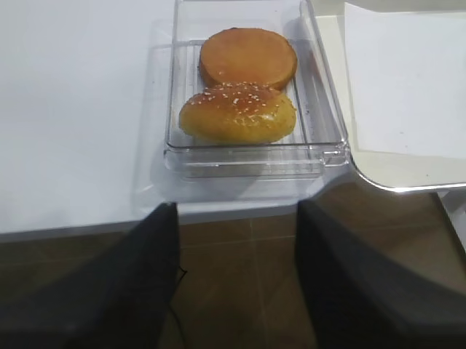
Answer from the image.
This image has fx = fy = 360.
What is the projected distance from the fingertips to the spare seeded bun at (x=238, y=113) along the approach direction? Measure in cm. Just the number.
14.4
